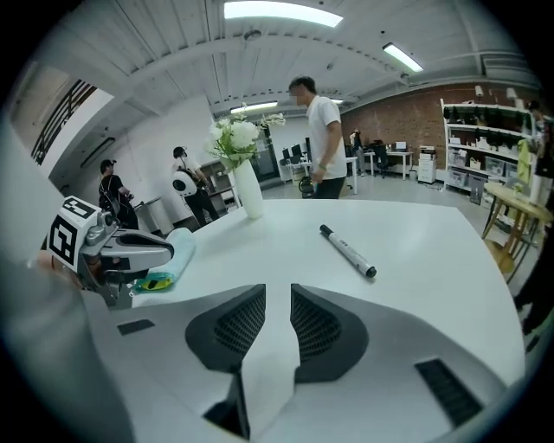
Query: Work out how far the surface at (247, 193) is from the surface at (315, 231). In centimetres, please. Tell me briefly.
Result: About 24.5 cm apart.
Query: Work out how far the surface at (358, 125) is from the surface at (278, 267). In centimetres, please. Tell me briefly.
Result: About 552.4 cm apart.
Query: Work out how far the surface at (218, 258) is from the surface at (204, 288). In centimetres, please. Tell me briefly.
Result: About 8.5 cm apart.
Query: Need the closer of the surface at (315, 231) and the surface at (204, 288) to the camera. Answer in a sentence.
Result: It looks like the surface at (204, 288) is nearer.
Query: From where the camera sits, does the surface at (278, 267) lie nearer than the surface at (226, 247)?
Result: yes
